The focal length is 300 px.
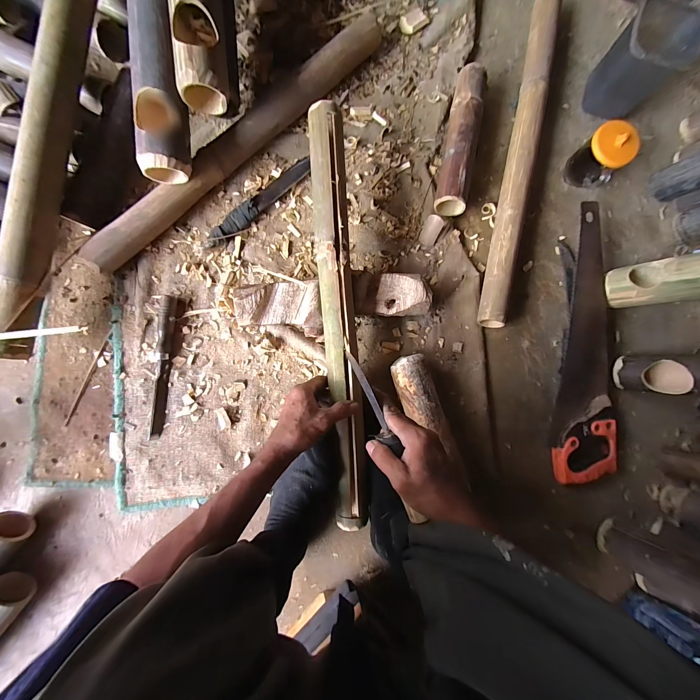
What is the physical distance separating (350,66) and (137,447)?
776 mm

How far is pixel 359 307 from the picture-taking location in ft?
1.656

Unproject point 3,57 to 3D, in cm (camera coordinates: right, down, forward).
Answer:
(-55.2, -46.7, 47.7)

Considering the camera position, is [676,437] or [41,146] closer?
[41,146]

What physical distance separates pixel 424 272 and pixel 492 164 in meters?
0.262

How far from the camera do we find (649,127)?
600 millimetres

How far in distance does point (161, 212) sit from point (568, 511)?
0.886 m

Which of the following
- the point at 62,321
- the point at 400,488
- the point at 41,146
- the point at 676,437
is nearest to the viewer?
the point at 400,488

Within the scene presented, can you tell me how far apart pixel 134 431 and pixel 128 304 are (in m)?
0.218

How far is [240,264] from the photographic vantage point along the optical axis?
1.772ft

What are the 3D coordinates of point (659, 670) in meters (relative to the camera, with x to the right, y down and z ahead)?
(0.148, 0.153, 0.143)

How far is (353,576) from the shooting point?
0.519m

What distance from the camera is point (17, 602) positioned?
1.464 feet

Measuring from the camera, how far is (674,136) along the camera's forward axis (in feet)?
1.976

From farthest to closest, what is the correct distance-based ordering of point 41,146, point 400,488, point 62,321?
1. point 62,321
2. point 41,146
3. point 400,488

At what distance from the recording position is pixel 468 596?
8.82 inches

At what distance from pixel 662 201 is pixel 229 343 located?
0.872m

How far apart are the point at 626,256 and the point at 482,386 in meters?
0.405

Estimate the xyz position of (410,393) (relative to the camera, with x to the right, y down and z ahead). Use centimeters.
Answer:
(10.1, 7.3, 49.7)

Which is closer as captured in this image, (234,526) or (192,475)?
(234,526)

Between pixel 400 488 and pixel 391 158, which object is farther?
pixel 391 158

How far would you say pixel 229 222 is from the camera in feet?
1.733

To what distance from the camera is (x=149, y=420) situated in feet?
1.674
